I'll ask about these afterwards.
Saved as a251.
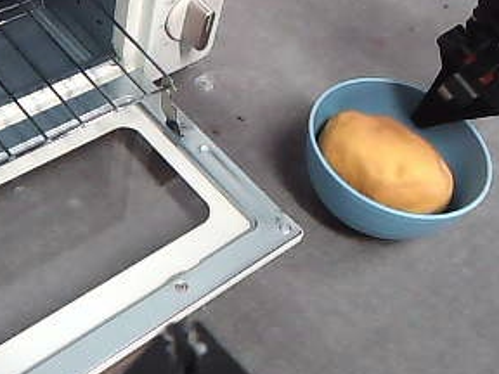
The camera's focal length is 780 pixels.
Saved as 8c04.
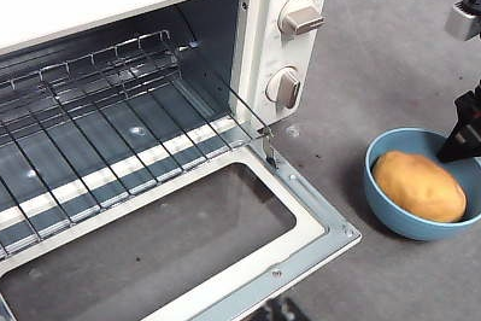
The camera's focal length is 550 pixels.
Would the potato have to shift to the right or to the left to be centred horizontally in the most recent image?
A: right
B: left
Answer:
B
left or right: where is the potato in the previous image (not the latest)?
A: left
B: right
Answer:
B
